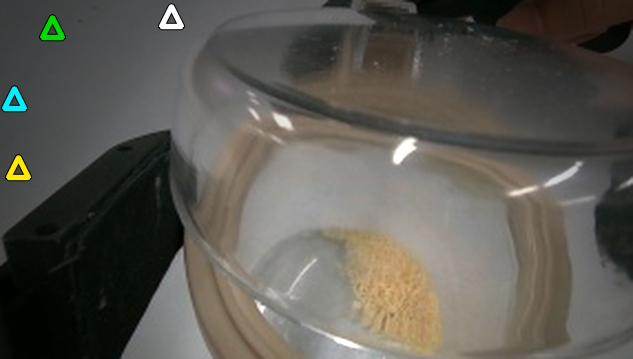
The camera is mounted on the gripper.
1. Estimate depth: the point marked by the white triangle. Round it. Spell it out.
twenty-four centimetres
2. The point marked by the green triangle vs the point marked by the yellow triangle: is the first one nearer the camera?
no
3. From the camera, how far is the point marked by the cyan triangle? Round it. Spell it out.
twenty-one centimetres
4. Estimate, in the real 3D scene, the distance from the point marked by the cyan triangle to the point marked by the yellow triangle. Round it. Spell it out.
four centimetres
